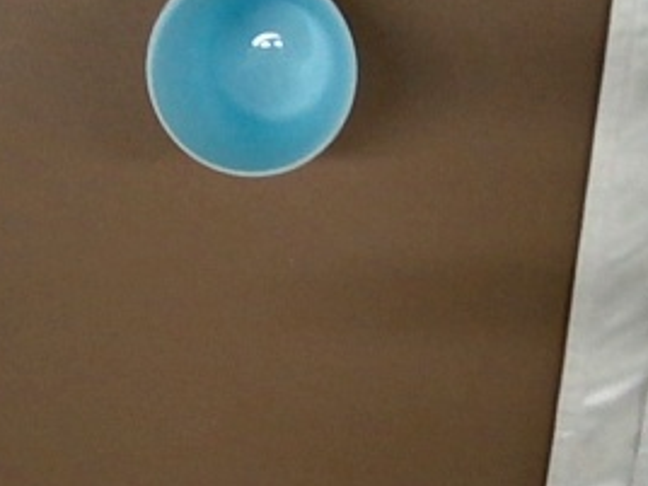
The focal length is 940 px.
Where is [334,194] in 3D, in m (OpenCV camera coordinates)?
(0.005, -0.022, 0.437)

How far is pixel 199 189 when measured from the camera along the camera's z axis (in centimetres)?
44.0

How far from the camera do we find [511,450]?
46.1cm

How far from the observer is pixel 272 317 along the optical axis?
0.452m

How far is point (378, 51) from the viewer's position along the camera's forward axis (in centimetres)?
42.2

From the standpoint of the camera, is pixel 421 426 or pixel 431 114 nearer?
pixel 431 114

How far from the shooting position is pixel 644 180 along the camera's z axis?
427 mm

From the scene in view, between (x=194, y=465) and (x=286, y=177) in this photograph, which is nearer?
(x=286, y=177)

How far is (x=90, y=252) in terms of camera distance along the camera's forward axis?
449 mm

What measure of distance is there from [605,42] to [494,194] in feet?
0.266

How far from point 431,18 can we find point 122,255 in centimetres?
18.0

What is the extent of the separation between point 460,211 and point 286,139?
9.5 centimetres

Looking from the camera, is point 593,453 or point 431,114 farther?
point 593,453

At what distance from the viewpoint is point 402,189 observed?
435mm

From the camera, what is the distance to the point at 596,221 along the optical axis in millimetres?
432

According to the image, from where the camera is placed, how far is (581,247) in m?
0.435

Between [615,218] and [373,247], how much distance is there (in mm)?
112

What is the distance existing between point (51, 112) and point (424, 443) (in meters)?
0.239

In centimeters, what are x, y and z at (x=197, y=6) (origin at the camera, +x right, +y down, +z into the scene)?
(-4.8, -9.0, 36.3)

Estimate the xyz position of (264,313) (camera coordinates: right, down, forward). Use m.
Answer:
(-0.028, 0.034, 0.452)

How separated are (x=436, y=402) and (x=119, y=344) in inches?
6.24
